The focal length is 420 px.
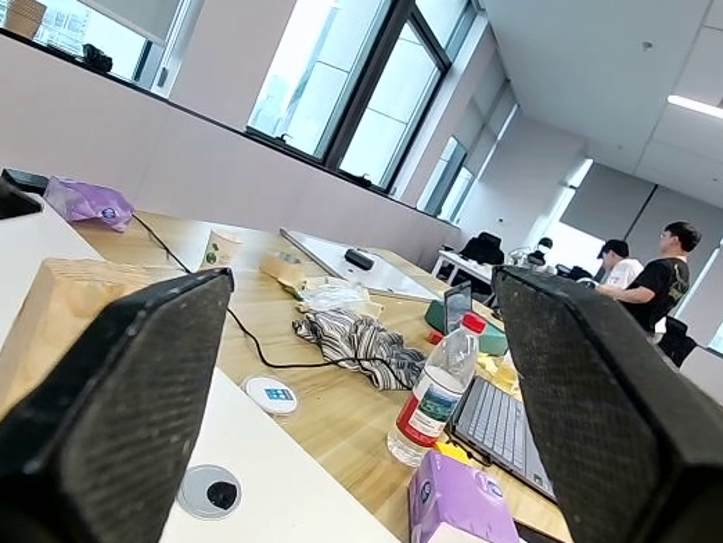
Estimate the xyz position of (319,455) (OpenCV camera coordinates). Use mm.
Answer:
(-54, 236, 547)

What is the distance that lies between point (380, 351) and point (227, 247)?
16.33 inches

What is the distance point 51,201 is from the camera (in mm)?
839

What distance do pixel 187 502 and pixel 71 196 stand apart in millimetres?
705

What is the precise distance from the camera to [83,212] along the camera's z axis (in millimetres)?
837

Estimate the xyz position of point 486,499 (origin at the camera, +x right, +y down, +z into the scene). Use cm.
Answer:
(14.7, 26.8, 50.3)

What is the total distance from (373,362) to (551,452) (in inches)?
30.52

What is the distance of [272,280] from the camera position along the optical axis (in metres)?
1.084

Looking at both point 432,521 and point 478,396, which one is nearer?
point 432,521

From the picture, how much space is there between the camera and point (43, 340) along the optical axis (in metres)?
0.170

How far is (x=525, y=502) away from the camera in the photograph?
653 mm

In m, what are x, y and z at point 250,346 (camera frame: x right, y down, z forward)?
(-0.189, 0.127, 0.712)

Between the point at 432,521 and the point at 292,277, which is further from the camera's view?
the point at 292,277

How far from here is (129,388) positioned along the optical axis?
62mm

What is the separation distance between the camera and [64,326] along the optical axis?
6.81 inches

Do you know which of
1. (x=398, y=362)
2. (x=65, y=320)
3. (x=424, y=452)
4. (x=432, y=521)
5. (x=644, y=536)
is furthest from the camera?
(x=398, y=362)

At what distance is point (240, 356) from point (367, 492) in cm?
28.4

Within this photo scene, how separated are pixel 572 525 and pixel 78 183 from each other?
40.53 inches

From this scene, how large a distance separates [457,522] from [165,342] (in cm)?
46.1

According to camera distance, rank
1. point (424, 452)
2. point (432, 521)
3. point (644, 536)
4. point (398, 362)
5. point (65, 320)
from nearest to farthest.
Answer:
1. point (644, 536)
2. point (65, 320)
3. point (432, 521)
4. point (424, 452)
5. point (398, 362)

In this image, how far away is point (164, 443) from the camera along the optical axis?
0.235 ft

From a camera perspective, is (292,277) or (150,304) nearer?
(150,304)

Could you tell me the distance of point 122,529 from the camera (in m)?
0.061
